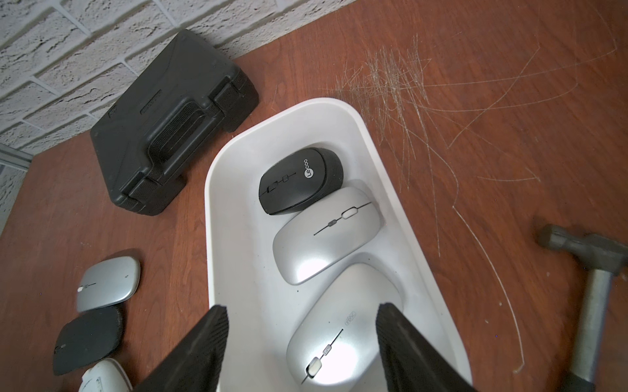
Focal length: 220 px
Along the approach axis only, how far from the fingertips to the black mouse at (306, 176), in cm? 14.8 centimeters.
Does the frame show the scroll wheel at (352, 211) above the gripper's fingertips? Yes.
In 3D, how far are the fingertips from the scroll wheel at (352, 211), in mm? 125 millimeters.
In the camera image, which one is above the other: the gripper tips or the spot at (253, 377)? The gripper tips.
